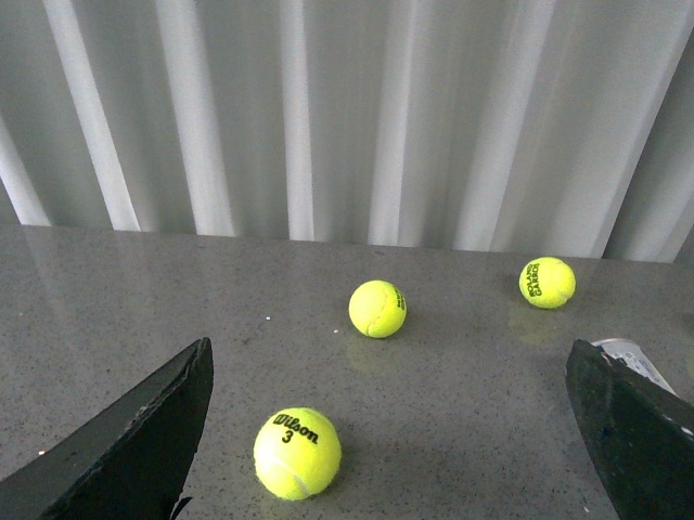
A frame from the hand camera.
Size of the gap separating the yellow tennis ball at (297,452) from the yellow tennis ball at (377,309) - 0.155 m
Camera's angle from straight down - 60 deg
